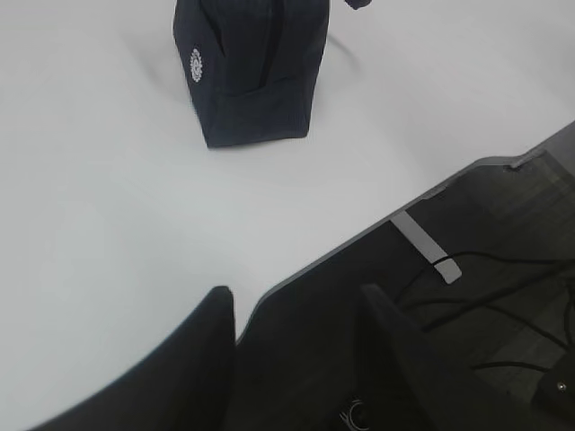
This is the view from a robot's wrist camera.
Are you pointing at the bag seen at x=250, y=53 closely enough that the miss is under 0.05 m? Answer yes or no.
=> No.
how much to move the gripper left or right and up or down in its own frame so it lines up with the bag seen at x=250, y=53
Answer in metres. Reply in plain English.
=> The sideways and vertical offset from the gripper's axis to the bag seen at x=250, y=53 is 0.04 m left and 0.05 m up.
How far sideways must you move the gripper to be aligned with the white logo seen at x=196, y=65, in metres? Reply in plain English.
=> Approximately 0.10 m left.
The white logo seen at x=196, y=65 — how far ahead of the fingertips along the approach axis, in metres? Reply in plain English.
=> 0.39 m from the fingertips.
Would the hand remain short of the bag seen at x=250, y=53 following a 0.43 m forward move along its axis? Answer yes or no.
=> No.
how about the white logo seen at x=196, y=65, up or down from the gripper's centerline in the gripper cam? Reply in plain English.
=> Head up to aim at the white logo seen at x=196, y=65.
